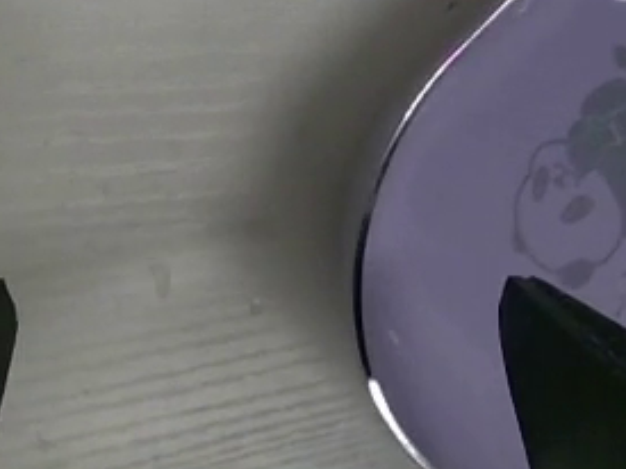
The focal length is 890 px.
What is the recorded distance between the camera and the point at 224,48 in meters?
0.16

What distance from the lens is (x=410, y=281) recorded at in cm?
18.5

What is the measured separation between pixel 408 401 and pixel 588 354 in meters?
0.08

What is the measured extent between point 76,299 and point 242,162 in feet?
0.13

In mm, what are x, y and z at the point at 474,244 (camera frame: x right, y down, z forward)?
(34, 2, 189)

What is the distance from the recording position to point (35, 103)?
147 mm

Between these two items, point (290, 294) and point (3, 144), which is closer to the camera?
point (3, 144)

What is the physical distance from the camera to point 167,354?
16.9 centimetres

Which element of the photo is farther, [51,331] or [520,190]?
[520,190]

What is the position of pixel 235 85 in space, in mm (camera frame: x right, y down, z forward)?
(-14, -27, 160)

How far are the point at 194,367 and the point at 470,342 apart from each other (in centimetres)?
6.1

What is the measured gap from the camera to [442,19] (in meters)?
0.17

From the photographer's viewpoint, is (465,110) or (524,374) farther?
(465,110)

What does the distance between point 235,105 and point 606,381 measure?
0.09 m

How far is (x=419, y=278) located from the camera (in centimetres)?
18.6

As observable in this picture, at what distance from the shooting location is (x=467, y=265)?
190mm

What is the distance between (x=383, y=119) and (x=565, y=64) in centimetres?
4.2

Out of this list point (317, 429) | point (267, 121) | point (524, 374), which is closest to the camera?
point (524, 374)

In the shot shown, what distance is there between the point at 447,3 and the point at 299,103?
1.41 inches

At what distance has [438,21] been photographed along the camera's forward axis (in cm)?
17.3

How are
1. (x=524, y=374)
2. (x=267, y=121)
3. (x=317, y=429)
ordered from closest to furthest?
1. (x=524, y=374)
2. (x=267, y=121)
3. (x=317, y=429)

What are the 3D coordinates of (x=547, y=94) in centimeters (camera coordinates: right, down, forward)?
(4.9, -2.9, 18.5)

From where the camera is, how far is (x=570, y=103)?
0.617ft
